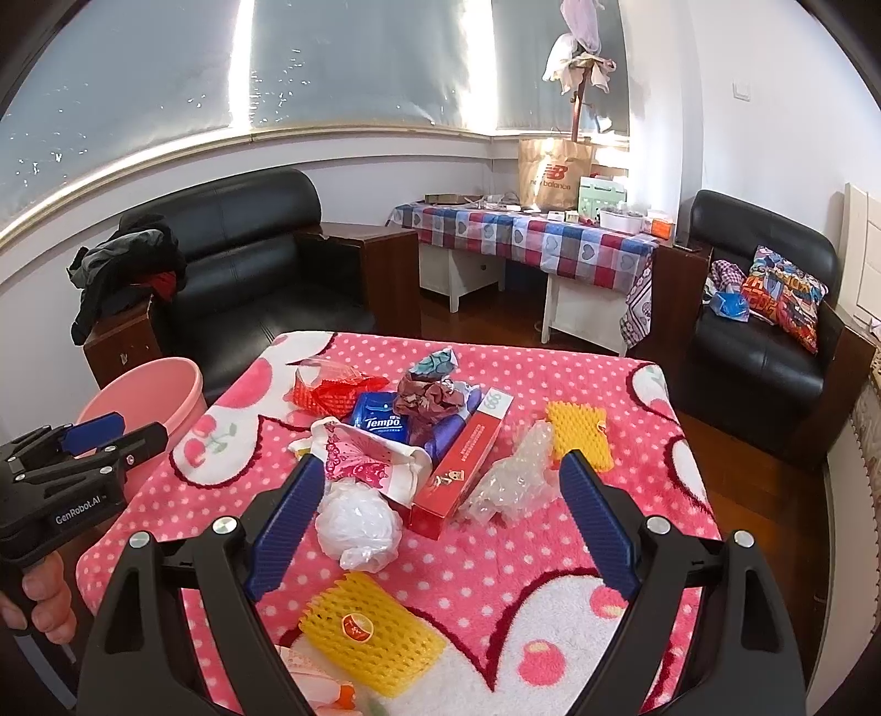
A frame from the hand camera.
1. Is the long red box at (x=466, y=463) too broad to fit between fingers with a 1 cm opening?
A) No
B) Yes
B
2. When the blue Tempo tissue pack is the comparison point, does the white plastic wad sit closer to the camera or farther from it?
A) closer
B) farther
A
3. The location of the white plastic wad at (x=358, y=524): how do I move the long red box at (x=466, y=463) there, using the camera's left/right, up/down and forward/back?
A) 7 cm to the left, 2 cm down and 5 cm back
B) 7 cm to the right, 2 cm down and 5 cm back
C) 7 cm to the right, 2 cm up and 5 cm back
D) 7 cm to the left, 2 cm up and 5 cm back
A
